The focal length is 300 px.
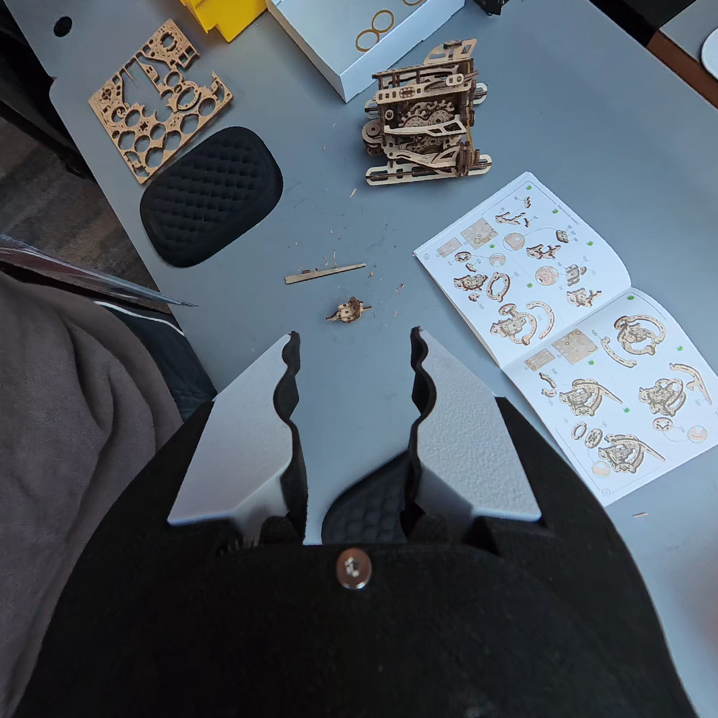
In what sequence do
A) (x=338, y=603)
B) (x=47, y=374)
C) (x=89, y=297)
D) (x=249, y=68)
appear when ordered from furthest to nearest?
(x=249, y=68)
(x=89, y=297)
(x=47, y=374)
(x=338, y=603)

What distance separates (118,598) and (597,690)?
71 mm

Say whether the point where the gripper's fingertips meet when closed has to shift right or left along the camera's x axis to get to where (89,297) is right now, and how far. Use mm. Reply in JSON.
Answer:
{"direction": "left", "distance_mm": 269}

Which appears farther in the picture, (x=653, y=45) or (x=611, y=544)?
(x=653, y=45)

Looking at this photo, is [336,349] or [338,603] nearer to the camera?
[338,603]

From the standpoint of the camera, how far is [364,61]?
0.328 m

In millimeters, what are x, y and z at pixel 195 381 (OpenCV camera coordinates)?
(-190, 26, 350)

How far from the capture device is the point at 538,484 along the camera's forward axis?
0.068m

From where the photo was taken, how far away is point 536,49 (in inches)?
12.67

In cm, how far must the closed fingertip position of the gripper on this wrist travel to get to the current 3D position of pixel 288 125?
36.0

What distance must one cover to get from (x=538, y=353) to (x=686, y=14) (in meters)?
0.365

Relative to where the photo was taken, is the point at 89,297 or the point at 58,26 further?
the point at 58,26

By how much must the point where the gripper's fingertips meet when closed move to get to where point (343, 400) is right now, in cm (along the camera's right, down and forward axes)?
(-1.6, 5.9, 17.5)

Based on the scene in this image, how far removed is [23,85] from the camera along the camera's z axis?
2.102ft

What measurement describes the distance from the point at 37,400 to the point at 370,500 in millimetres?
264

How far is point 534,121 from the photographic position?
0.316 meters

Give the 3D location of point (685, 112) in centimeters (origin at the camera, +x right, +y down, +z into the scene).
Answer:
(31.3, -23.6, 28.9)

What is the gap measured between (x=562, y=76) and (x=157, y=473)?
479mm

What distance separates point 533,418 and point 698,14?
0.426 meters

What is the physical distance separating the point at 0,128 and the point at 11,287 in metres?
2.310

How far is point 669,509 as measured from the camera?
26.4cm

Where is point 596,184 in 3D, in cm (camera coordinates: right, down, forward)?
(23.5, -17.3, 29.9)

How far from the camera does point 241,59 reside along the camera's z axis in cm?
39.3

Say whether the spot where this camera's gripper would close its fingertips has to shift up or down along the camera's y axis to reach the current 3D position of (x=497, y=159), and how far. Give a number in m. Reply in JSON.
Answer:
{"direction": "up", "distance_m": 0.199}

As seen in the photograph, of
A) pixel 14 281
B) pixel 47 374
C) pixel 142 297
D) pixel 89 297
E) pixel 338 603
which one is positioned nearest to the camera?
pixel 338 603

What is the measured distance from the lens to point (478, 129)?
1.070ft

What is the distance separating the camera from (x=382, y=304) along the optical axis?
33.0 centimetres
